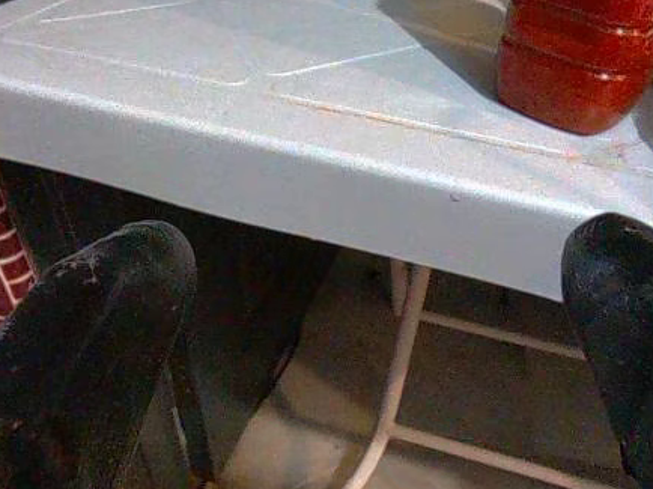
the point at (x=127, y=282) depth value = 3.0in
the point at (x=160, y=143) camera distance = 9.5in
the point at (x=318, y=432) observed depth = 36.0in
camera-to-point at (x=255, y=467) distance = 34.5in
